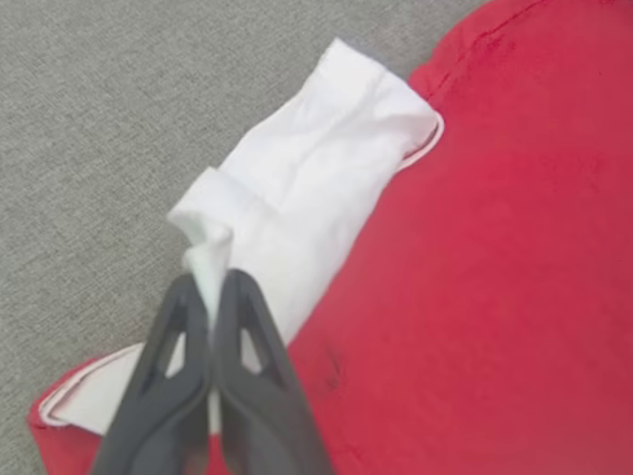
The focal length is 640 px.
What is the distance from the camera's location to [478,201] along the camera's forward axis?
0.903 ft

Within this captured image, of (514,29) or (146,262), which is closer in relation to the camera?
(146,262)

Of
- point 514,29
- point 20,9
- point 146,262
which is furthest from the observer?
point 514,29

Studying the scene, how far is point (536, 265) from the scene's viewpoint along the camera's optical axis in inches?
10.55

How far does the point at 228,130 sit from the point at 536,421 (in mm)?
165

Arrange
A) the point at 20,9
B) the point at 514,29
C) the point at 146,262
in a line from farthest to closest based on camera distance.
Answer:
the point at 514,29 → the point at 20,9 → the point at 146,262

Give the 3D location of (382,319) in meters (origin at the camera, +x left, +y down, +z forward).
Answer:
(-0.024, 0.030, 0.239)

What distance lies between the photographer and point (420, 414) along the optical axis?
8.90 inches

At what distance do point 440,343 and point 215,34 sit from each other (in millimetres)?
172

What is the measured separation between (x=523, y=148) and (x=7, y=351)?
0.757ft

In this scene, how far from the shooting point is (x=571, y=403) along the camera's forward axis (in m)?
0.25

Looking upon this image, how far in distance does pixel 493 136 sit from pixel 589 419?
0.410 feet

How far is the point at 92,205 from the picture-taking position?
9.33 inches

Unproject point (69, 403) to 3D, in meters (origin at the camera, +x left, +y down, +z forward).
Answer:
(0.076, 0.051, 0.188)

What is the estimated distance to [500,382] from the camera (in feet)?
0.79

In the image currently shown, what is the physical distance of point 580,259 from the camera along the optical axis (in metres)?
0.28

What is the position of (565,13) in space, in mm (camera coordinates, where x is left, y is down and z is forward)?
(-130, -118, 350)

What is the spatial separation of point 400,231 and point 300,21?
12.1cm

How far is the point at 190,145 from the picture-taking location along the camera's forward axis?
26.0cm

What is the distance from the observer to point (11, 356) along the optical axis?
20.3 centimetres

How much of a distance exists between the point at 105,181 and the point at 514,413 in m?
0.18

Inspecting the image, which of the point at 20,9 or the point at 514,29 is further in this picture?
the point at 514,29
